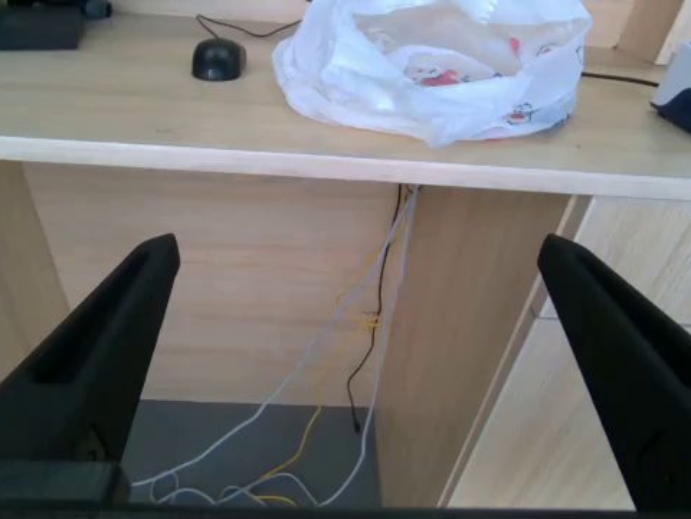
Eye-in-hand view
| pixel of the black mouse | (x=218, y=58) |
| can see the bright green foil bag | Nope. |
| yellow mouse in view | Nope. |
| the surface at (x=151, y=137) z-depth (cm) | 36.5 |
| closer to camera (the open white shopping bag at (x=435, y=65) vs the surface at (x=661, y=480)) | surface at (x=661, y=480) |
